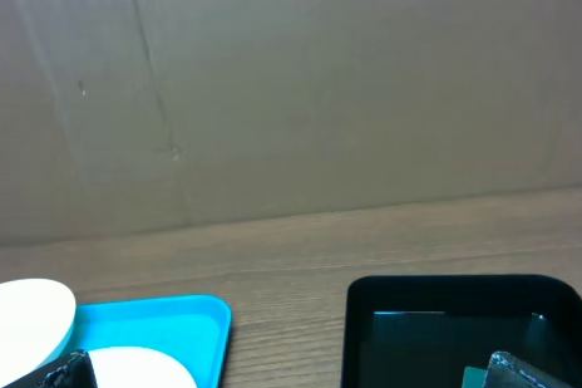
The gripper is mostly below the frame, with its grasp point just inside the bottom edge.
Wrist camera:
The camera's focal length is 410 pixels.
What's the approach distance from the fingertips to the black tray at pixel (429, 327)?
228 millimetres more.

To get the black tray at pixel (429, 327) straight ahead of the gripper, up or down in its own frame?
Go down.

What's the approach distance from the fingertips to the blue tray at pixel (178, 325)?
263 millimetres more.

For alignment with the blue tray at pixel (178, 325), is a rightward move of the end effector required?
no

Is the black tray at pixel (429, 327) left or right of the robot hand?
I'm going with right.

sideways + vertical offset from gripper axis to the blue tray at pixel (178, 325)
Go 113 millimetres left and 196 millimetres down.

